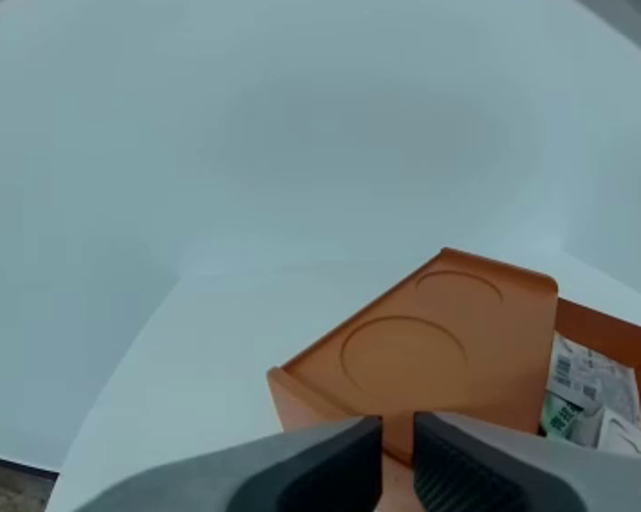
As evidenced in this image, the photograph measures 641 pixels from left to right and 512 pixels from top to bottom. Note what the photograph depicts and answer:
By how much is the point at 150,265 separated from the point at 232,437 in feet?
1.140

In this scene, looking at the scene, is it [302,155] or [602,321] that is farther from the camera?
[302,155]

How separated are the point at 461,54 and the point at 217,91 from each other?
14.32 inches

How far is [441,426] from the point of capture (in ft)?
0.256

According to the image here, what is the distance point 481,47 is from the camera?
0.338m

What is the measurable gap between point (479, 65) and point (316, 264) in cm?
42.7

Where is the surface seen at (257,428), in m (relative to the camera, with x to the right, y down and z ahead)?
(-0.063, 0.148, 0.219)

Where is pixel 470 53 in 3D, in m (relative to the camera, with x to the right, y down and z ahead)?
(0.212, -0.336, 0.343)

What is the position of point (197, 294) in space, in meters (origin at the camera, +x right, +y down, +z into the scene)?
(-0.187, 0.055, 0.416)

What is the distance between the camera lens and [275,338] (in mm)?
319

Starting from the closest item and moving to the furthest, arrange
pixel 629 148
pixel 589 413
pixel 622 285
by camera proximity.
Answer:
pixel 589 413 → pixel 622 285 → pixel 629 148

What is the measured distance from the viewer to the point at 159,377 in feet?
0.917

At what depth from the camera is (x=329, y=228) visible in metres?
0.448

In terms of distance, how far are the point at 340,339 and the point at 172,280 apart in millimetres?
400

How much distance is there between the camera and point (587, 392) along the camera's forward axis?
13.4cm

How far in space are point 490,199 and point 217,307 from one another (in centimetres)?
48.6

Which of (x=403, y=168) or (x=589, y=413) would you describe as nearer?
(x=589, y=413)

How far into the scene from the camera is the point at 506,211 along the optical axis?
0.441 metres

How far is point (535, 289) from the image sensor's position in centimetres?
20.5

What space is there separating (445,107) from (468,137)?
0.215 ft

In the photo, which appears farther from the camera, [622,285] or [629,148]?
[629,148]

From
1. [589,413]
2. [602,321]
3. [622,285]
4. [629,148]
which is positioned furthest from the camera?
[629,148]

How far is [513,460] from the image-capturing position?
0.159 ft
